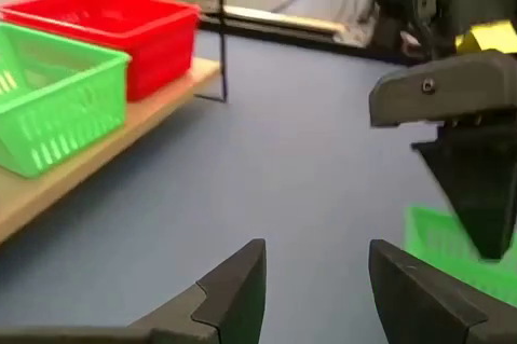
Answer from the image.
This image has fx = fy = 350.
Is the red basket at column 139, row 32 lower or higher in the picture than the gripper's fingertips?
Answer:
The red basket at column 139, row 32 is higher in the picture.
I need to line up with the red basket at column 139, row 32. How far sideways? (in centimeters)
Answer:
Should be 13 centimeters to the left.
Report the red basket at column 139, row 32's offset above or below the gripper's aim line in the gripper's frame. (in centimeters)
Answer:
The gripper should go 9 centimeters up.
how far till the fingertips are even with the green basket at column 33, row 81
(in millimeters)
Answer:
About 254 millimeters.
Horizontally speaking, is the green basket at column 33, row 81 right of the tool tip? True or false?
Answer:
False
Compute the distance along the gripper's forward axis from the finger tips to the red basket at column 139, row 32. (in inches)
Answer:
Roughly 9 inches ahead of the tips.
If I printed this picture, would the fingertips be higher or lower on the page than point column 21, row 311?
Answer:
In the picture, the fingertips appear higher than point column 21, row 311.
